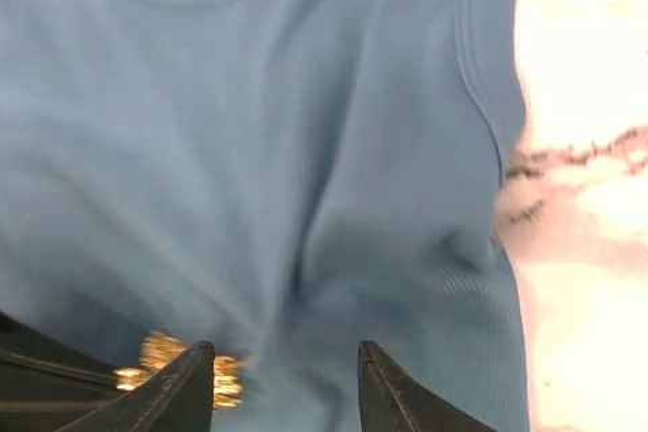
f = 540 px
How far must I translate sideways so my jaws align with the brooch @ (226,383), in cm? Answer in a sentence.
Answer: To be in line with the brooch @ (226,383), the fingertips should slide 2.5 centimeters to the left.
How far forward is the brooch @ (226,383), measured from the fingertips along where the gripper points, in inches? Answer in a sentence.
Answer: Along the tool axis, the brooch @ (226,383) sits beyond the tool tip by 0.9 inches.
